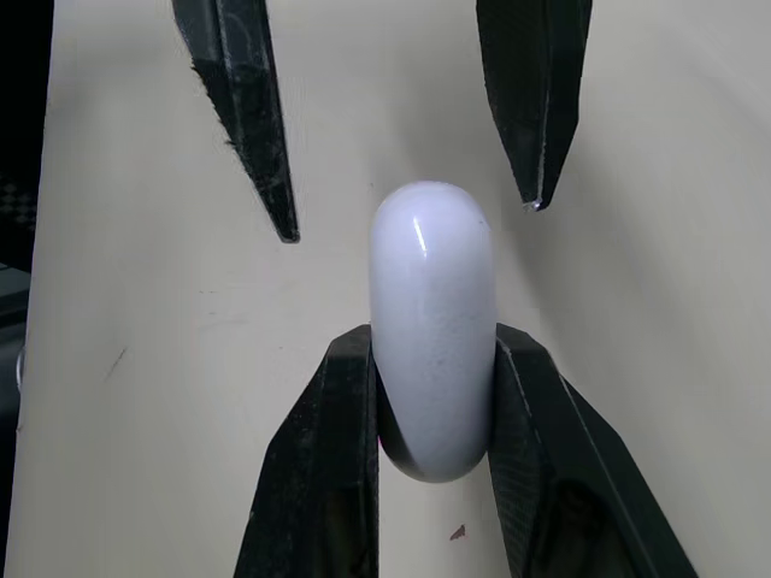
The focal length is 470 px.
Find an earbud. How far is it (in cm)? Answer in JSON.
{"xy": [431, 279], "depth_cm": 6.9}
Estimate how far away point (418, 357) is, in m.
0.070
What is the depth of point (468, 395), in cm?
7.2
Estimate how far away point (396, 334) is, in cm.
7.2
